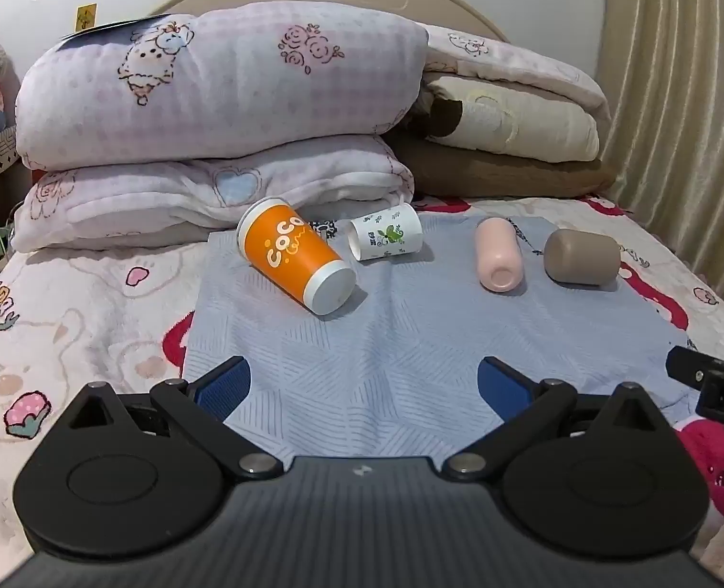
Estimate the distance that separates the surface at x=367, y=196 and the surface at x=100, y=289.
About 400 mm
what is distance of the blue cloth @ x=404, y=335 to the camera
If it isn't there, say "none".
About 358 mm
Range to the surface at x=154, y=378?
About 302 mm
